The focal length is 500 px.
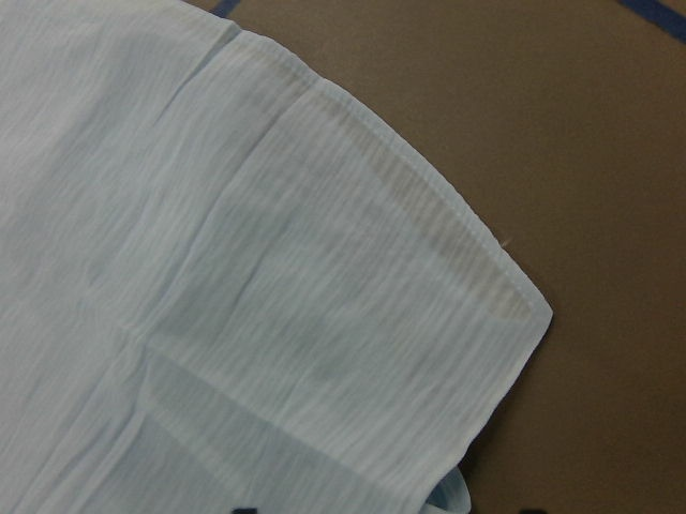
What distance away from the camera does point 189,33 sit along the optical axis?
27.0cm

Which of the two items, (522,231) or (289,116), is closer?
(522,231)

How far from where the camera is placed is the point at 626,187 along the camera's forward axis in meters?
0.197

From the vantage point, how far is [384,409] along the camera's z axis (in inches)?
7.93

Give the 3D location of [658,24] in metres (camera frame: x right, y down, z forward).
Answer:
(0.133, -0.098, 0.209)

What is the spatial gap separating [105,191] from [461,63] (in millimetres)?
191

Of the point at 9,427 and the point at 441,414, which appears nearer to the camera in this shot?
the point at 441,414

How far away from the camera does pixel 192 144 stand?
0.253 meters

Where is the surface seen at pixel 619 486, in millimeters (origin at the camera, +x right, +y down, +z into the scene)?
(98, 82, 175)

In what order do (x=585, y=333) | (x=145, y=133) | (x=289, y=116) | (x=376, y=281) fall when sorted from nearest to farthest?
(x=585, y=333) < (x=376, y=281) < (x=289, y=116) < (x=145, y=133)

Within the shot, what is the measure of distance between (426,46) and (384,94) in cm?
3.0

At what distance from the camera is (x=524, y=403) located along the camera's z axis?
7.47 inches

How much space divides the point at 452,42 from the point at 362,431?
0.588 feet

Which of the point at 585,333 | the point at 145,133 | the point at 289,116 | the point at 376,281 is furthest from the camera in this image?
the point at 145,133

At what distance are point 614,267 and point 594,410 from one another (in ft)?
0.181

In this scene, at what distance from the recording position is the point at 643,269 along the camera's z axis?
0.189 metres

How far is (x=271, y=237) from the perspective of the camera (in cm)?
23.1

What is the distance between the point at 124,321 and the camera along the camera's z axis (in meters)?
0.241

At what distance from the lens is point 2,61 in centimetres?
31.1

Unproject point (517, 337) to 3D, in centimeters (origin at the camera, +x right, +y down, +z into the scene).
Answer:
(6.8, 3.2, 19.4)

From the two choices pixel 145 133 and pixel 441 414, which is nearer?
pixel 441 414

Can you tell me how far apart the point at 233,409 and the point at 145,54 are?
0.658ft

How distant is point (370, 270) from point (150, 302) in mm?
109
